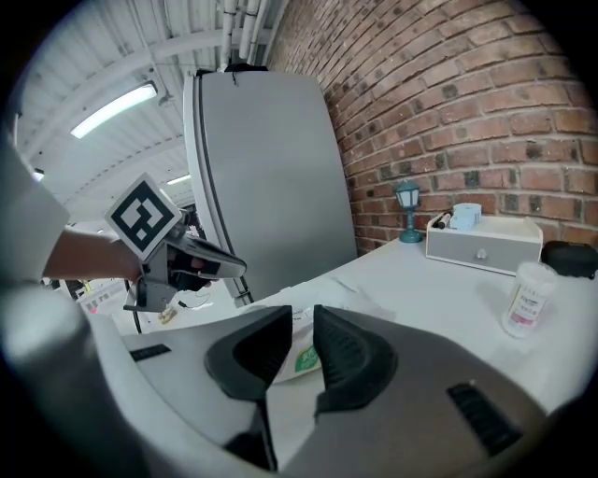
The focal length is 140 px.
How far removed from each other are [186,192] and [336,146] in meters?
4.413

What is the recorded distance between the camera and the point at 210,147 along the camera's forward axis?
0.342 meters

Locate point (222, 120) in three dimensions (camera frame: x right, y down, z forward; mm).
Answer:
(-258, -374, 341)

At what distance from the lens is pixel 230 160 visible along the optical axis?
0.374m

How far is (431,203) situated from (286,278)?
0.538 m

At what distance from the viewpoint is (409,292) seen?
194 mm

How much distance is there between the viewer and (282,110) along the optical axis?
411 millimetres

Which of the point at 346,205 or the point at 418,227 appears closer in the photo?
the point at 418,227

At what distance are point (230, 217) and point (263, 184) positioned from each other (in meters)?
0.147

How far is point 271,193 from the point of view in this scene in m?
0.442

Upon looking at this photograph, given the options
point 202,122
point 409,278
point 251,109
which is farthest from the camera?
point 251,109

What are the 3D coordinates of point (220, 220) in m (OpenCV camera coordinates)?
(-0.249, -0.049, 0.386)

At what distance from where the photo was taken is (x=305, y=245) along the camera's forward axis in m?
0.513

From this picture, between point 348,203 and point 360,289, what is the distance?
0.416 m

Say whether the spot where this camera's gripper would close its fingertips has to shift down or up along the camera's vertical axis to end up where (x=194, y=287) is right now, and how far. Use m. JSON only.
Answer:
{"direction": "down", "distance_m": 0.022}

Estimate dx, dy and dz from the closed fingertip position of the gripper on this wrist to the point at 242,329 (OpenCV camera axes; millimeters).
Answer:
(-26, -3, -41)

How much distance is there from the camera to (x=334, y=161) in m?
0.520

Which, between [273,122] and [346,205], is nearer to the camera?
[273,122]

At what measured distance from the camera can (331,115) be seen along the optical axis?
1.819 feet

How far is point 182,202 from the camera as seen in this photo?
3382mm

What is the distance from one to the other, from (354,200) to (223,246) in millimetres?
578

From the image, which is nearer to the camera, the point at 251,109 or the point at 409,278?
the point at 409,278

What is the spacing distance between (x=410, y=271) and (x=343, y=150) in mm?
581

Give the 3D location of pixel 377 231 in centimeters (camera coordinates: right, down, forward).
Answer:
(32.0, -2.2, 56.3)

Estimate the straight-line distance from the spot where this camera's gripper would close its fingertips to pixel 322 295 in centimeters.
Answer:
10.5

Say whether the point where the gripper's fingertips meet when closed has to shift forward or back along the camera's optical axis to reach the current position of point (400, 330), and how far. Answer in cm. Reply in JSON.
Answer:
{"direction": "back", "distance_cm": 4.9}

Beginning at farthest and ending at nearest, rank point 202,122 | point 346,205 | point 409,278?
point 346,205, point 202,122, point 409,278
